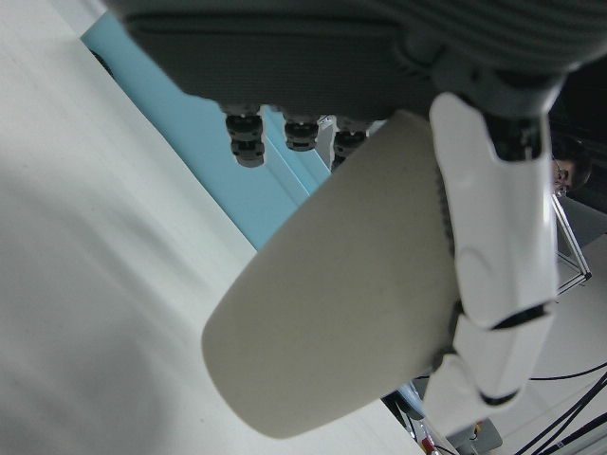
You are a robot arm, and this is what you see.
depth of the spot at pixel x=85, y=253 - 22 cm
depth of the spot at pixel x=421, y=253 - 10 cm
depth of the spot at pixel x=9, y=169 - 20 cm
